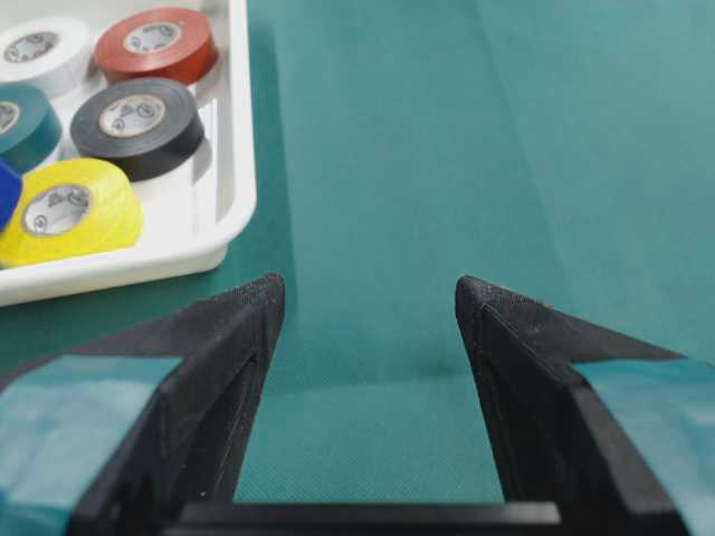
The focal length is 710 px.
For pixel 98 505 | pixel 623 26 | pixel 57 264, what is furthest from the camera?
pixel 623 26

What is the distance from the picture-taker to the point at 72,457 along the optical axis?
90 millimetres

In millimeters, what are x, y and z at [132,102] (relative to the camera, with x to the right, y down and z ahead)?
(-124, -94, 412)

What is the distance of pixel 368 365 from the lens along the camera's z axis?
0.991 ft

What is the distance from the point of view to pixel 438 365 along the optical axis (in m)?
0.298

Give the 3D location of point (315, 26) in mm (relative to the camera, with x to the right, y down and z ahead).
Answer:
(-21, -160, 481)

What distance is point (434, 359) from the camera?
0.301 m

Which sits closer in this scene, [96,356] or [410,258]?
[96,356]

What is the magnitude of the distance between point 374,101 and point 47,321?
0.218 m

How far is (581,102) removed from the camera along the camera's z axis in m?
0.398

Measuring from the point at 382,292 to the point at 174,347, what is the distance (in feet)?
0.725

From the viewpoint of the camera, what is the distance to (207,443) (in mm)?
131

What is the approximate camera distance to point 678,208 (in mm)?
339

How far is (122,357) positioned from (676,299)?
0.267 metres

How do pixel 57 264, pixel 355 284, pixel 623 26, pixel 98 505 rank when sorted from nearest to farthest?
1. pixel 98 505
2. pixel 57 264
3. pixel 355 284
4. pixel 623 26

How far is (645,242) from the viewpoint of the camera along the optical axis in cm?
32.8

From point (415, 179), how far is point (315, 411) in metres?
0.142

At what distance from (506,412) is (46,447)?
8.2 cm

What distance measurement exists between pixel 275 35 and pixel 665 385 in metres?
0.432

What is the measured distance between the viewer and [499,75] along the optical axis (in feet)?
1.385

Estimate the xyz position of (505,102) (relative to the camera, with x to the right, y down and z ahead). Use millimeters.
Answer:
(91, -92, 406)

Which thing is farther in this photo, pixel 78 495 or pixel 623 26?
pixel 623 26

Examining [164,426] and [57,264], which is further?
[57,264]
